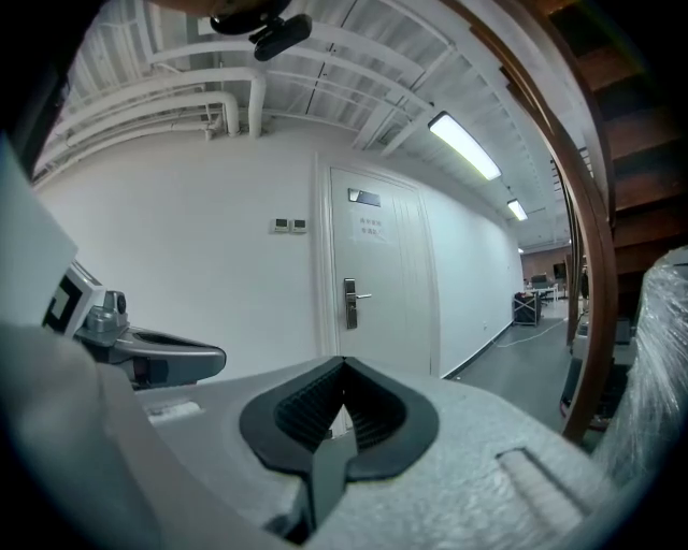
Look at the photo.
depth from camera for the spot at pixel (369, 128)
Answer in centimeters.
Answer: 100.9 centimeters
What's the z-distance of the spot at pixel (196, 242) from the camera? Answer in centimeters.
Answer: 69.5 centimeters
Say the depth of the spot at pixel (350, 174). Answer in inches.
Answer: 45.5 inches
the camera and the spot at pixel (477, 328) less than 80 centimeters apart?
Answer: no
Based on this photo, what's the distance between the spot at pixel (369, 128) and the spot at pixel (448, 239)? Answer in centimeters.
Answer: 134.6 centimeters
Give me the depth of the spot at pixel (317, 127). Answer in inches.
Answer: 42.8 inches
